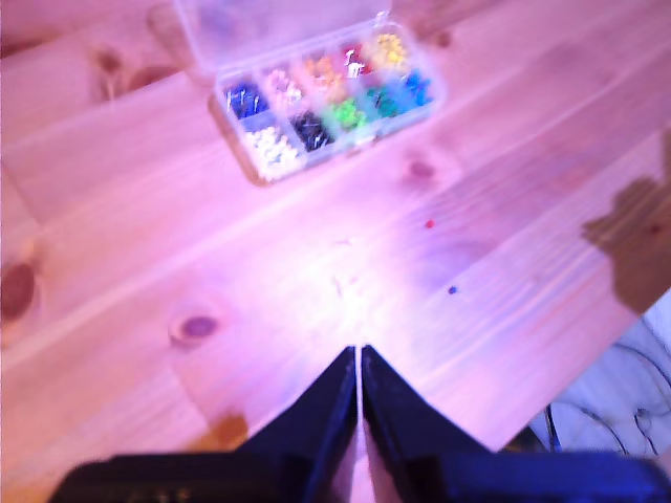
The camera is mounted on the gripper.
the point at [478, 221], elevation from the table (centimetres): 0.0
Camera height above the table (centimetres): 24.5
